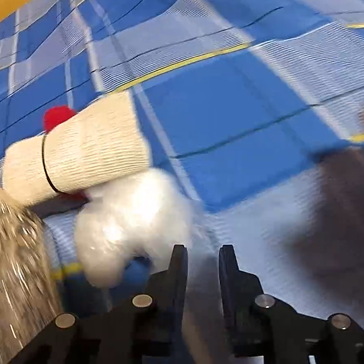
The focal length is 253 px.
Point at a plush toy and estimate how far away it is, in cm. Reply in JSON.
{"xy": [134, 227], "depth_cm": 12.6}
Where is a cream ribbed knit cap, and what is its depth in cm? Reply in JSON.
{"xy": [85, 153], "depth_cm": 13.6}
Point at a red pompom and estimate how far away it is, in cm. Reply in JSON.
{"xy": [58, 116], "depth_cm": 18.6}
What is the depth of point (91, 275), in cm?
12.2
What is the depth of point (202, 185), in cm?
17.3
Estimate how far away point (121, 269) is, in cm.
12.7
